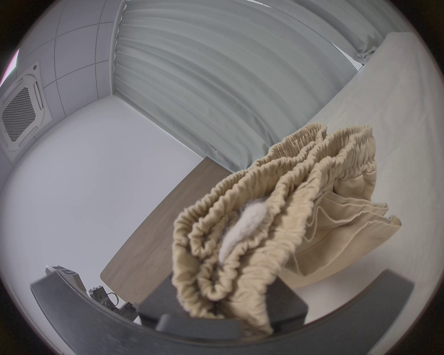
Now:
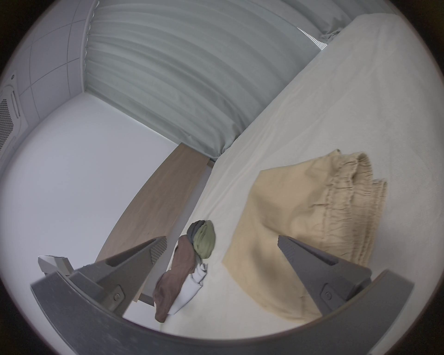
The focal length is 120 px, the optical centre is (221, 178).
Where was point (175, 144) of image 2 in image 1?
[200, 158]
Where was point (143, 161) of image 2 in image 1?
[166, 172]
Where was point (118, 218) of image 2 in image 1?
[135, 228]
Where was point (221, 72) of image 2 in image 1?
[255, 88]
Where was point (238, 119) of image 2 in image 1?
[269, 139]
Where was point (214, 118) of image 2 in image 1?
[243, 136]
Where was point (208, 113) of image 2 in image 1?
[237, 130]
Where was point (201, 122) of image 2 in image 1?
[230, 138]
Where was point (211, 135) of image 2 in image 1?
[238, 152]
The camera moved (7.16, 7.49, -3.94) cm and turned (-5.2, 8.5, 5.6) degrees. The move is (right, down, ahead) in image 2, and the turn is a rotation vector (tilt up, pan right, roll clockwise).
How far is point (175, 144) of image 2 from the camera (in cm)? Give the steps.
In image 1: (200, 158)
Lens distortion: small
With the camera's turn undone = (200, 158) rotated by (5.2, -8.5, -5.6) degrees = (178, 149)
Parallax in y = 149 - 144 = 5 px, too small to triangulate
Depth by eye: about 135.9 cm
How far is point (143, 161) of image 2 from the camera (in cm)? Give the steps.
In image 1: (166, 172)
Lens distortion: too large to triangulate
Depth by eye: about 107.0 cm
